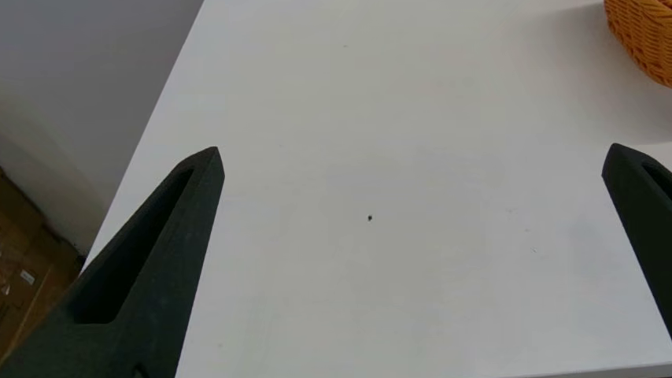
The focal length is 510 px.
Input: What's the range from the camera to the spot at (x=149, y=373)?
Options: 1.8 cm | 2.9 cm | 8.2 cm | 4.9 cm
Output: 8.2 cm
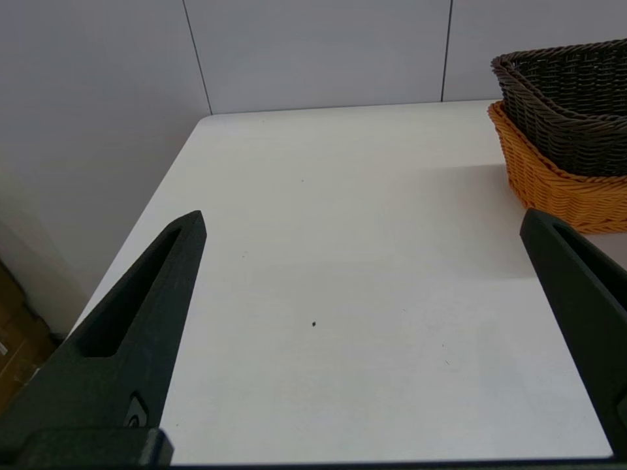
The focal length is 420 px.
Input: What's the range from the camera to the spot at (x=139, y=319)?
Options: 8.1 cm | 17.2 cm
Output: 8.1 cm
